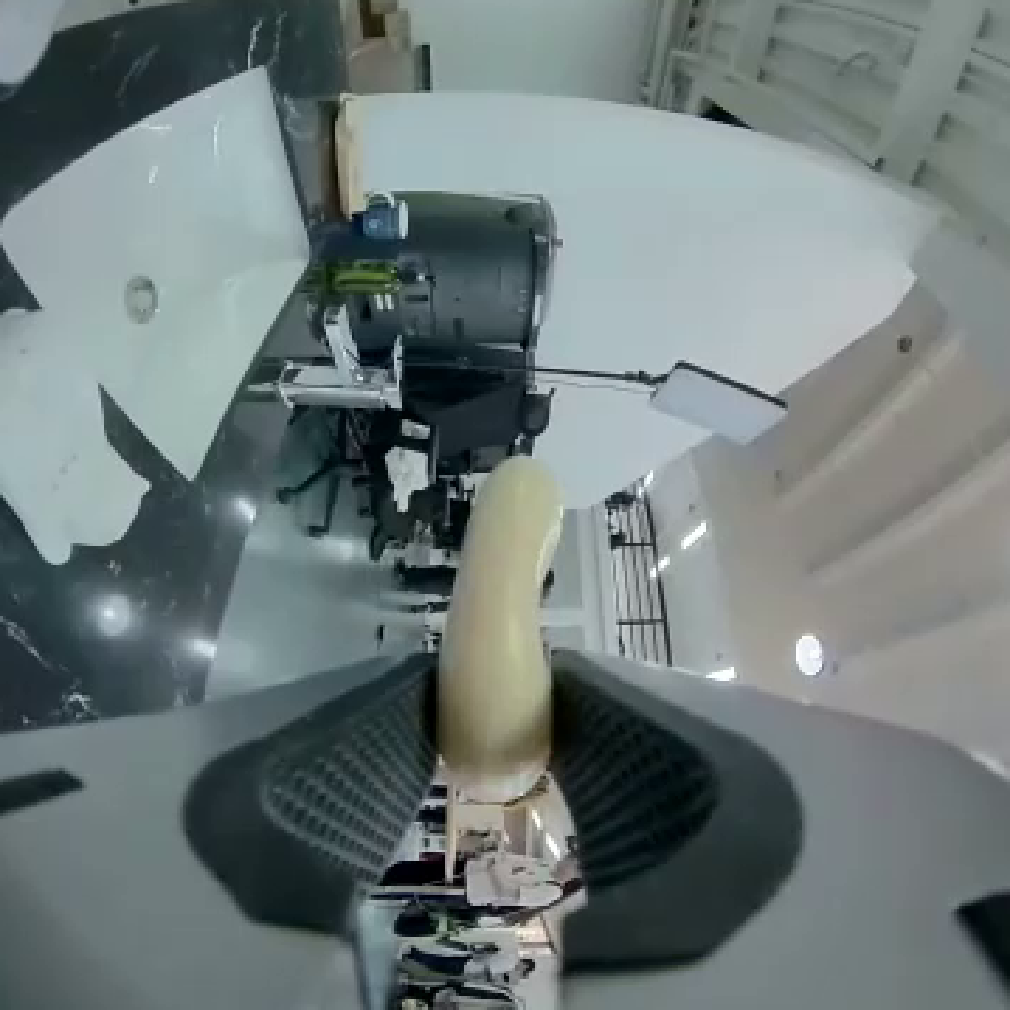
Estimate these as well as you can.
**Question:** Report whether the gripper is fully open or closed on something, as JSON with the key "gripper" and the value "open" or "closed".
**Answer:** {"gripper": "closed"}

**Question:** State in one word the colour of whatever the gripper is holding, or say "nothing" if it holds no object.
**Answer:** Yellow

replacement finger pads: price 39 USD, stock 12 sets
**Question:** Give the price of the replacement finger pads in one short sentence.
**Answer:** The replacement finger pads cost 39 USD.

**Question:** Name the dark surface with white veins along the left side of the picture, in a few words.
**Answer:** black marble-patterned countertop

